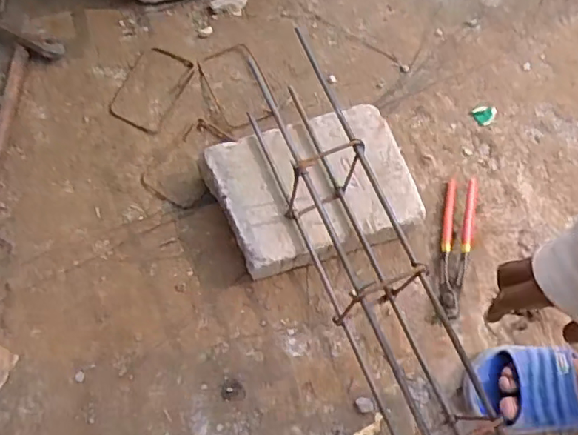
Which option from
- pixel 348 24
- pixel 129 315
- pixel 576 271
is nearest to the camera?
pixel 576 271

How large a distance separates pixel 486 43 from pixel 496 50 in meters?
0.021

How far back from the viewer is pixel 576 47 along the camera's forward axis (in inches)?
40.27

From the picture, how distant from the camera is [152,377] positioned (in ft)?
2.526

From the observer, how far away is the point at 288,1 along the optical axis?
0.997m

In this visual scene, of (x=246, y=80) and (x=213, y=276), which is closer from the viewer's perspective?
(x=213, y=276)

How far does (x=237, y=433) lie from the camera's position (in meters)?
0.763

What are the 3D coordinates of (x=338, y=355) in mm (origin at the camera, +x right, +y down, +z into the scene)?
(69, 193, 806)

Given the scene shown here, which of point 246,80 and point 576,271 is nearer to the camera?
point 576,271

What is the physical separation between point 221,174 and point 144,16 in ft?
1.162

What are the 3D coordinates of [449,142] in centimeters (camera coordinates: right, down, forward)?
(26.1, -12.1, 94.1)

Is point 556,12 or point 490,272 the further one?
point 556,12

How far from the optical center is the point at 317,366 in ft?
2.626

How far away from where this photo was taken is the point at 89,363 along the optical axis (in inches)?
30.42

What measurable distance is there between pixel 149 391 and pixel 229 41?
57.3 cm

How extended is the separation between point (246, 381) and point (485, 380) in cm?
32.4

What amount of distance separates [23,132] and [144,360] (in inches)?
16.00

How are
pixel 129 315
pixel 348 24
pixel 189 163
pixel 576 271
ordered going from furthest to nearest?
pixel 348 24 > pixel 189 163 > pixel 129 315 > pixel 576 271

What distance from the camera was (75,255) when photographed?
2.703 feet

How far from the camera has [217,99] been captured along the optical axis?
3.074ft

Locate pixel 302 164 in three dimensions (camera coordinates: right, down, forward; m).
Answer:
(0.015, -0.061, 0.665)

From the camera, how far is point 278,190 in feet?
2.665

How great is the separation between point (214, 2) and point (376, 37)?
0.935 feet
